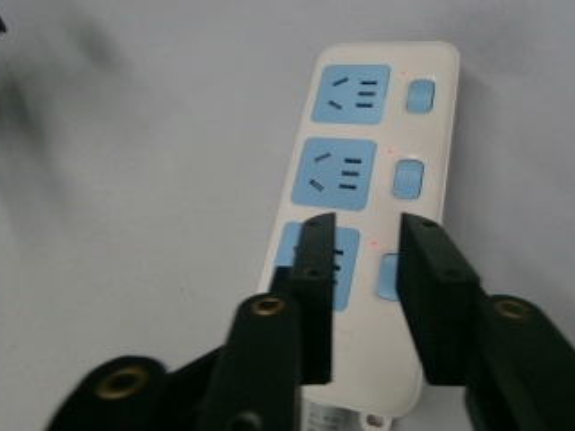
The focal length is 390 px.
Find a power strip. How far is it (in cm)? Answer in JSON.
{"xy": [371, 162], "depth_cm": 16.9}
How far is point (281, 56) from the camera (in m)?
0.246
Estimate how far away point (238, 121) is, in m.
0.236
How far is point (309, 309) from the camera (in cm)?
7.4
